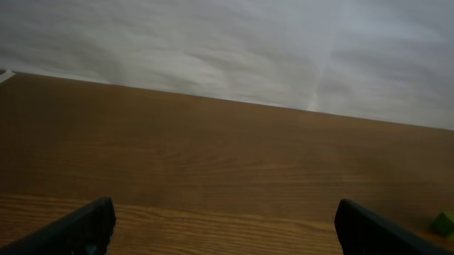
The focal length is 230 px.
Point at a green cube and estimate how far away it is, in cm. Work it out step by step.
Position in the image: (442, 226)
Edge pixels: (442, 212), (442, 236)
Span in pixels = 236 - 212 = 24 px
Actual span: about 3.4 cm
Distance from the camera = focal length * actual span / span in pixels = 230 * 3.4 / 24 = 32.6 cm
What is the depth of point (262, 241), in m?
0.281
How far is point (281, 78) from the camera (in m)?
0.617
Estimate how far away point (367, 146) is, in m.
0.532
